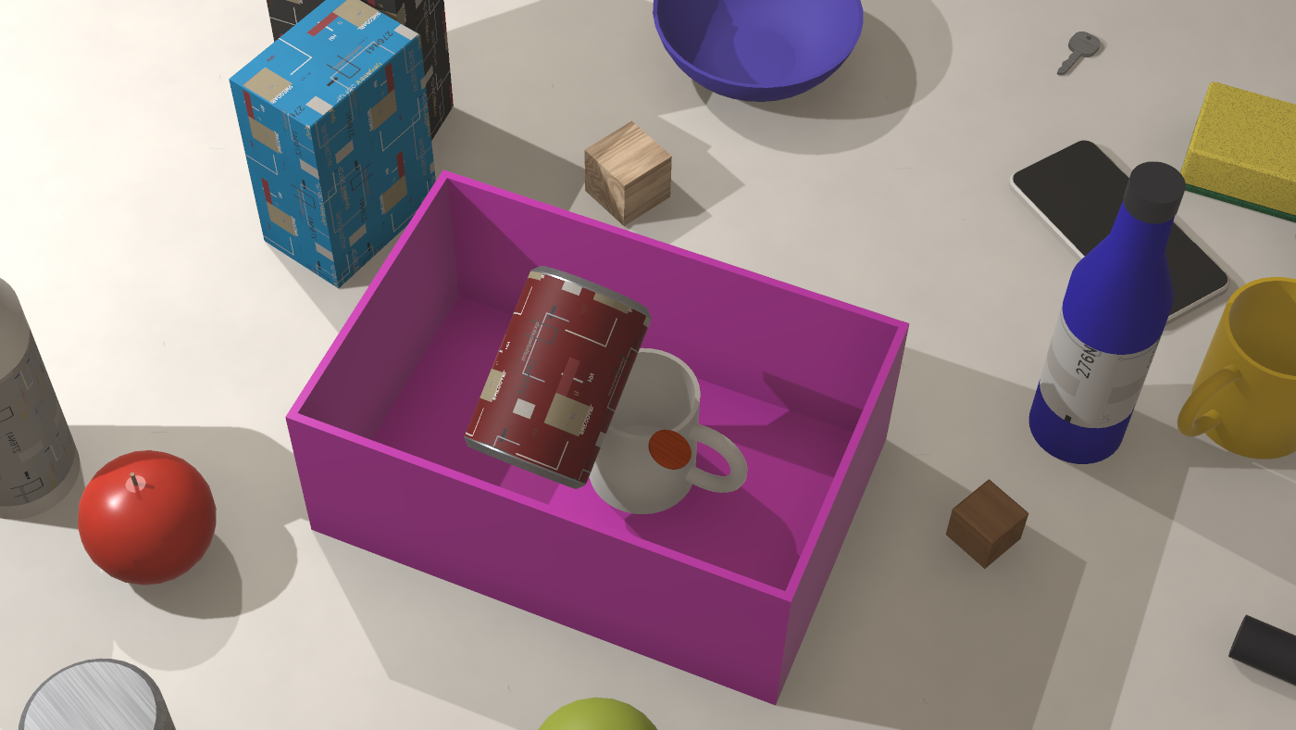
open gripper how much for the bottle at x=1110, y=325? 0.059 m
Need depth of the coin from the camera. 1.136 m
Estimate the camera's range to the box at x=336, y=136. 1.214 m
